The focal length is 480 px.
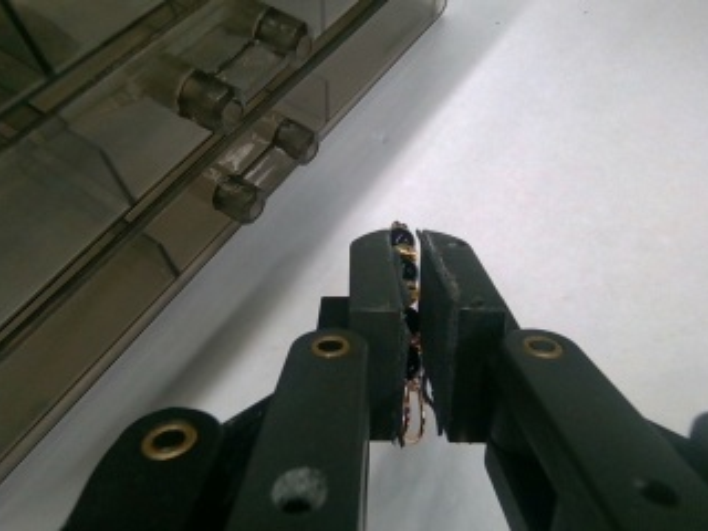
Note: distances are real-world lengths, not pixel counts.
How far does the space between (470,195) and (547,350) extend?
0.297 feet

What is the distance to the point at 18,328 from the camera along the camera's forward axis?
94mm

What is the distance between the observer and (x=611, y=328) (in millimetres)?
137

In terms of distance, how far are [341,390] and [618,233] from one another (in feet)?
0.412

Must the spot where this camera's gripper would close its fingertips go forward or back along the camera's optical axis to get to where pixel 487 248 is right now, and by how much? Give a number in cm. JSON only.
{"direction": "forward", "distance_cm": 3.6}

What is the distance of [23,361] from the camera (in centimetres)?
10.0

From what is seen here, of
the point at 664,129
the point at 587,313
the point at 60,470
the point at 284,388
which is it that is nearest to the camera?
the point at 284,388

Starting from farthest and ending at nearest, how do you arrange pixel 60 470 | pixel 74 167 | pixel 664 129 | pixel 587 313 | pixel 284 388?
1. pixel 664 129
2. pixel 587 313
3. pixel 60 470
4. pixel 74 167
5. pixel 284 388

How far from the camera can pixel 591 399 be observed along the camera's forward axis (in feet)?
0.205

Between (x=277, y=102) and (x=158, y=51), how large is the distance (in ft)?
0.144

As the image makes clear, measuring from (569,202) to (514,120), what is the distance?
38 mm

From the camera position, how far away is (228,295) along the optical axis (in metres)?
0.137

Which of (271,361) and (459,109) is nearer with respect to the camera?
(271,361)

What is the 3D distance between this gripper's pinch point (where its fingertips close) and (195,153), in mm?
55

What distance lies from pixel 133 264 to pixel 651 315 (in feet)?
0.467

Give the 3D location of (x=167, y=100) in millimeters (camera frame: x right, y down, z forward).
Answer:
(-38, -34, 98)

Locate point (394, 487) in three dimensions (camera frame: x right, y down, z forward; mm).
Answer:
(10, 53, 115)

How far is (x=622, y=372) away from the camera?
0.131m

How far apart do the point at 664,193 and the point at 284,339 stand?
135 millimetres

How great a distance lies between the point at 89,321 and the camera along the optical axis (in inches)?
4.36

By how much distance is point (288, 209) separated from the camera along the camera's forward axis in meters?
0.151

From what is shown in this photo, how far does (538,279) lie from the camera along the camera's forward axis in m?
0.143

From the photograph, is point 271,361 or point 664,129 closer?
point 271,361

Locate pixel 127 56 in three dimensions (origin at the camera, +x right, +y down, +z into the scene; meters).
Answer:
(-0.040, -0.037, 0.085)

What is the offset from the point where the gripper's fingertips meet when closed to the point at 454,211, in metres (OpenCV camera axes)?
(0.022, -0.019, 0.042)

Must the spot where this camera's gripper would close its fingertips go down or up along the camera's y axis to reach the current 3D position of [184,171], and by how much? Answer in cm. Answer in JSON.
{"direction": "up", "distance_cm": 2.4}

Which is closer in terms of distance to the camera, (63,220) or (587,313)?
(63,220)
